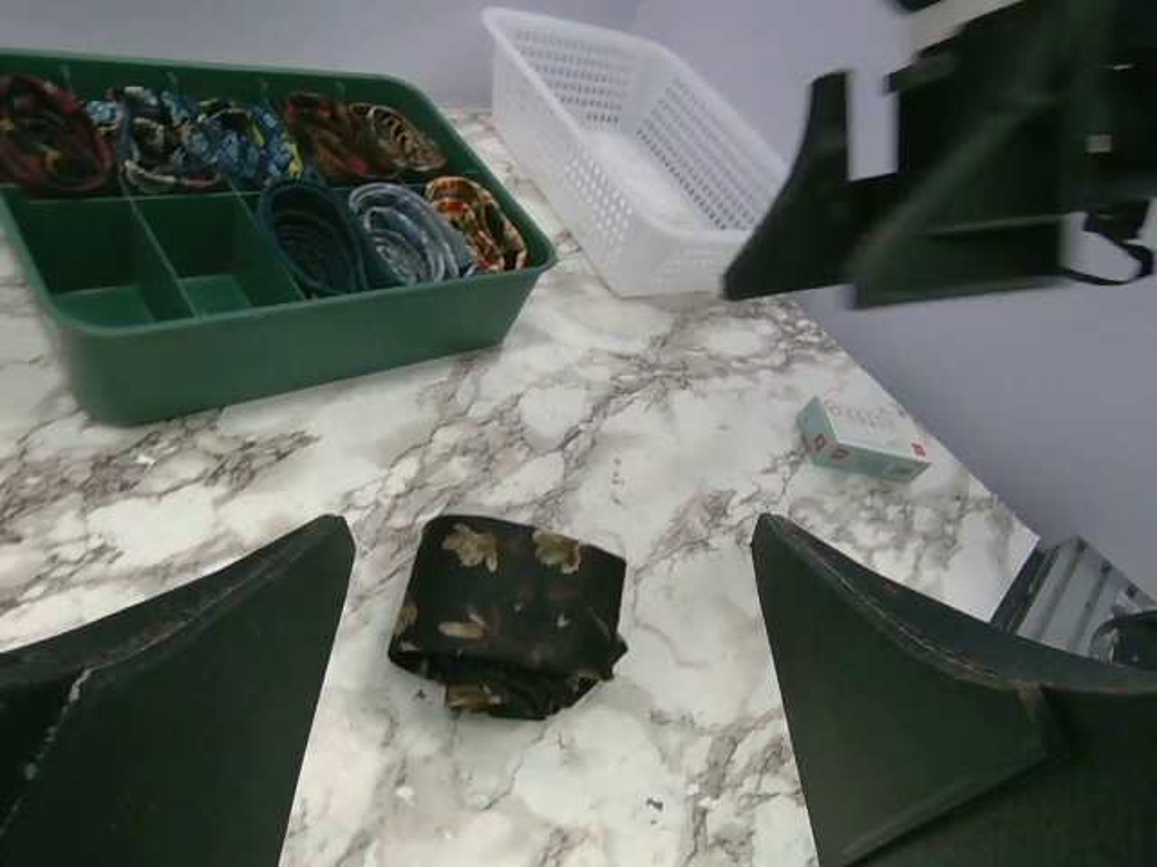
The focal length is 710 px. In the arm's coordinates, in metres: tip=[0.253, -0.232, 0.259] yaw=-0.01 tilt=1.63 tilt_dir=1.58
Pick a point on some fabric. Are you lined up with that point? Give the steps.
Fabric: pixel (508, 618)
Spot straight below the gripper: (356, 833)
Offset right in the picture ≈ 0.043 m
Offset up in the picture ≈ 0.082 m
Picture right, in the arm's axes = (cos(yaw), sin(yaw)) = (cos(-0.01), sin(-0.01)) = (1.000, -0.010)
Picture up, in the arm's axes = (-sin(yaw), cos(yaw)) = (0.010, 1.000)
Move = offset right * picture right + offset up * picture up = 0.043 * (1.000, -0.010) + 0.082 * (0.010, 1.000) = (0.044, 0.082) m
New position = tip + move = (0.253, -0.232) + (0.044, 0.082) = (0.297, -0.150) m
Distance to move = sqrt(0.044^2 + 0.082^2) = 0.093 m
Lined up (within 0.02 m)? 0.093 >= 0.02, so no
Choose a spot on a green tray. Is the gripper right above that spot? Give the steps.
Green tray: pixel (170, 302)
Spot straight below the gripper: (356, 833)
Offset right in the picture ≈ -0.164 m
Offset up in the picture ≈ 0.239 m
Picture right, in the arm's axes = (cos(yaw), sin(yaw)) = (cos(-0.01), sin(-0.01)) = (1.000, -0.010)
Picture up, in the arm's axes = (-sin(yaw), cos(yaw)) = (0.010, 1.000)
Move = offset right * picture right + offset up * picture up = -0.164 * (1.000, -0.010) + 0.239 * (0.010, 1.000) = (-0.162, 0.241) m
New position = tip + move = (0.253, -0.232) + (-0.162, 0.241) = (0.091, 0.009) m
Distance to move = sqrt((-0.162)^2 + 0.241^2) = 0.290 m
Lined up (within 0.02 m)? 0.290 >= 0.02, so no
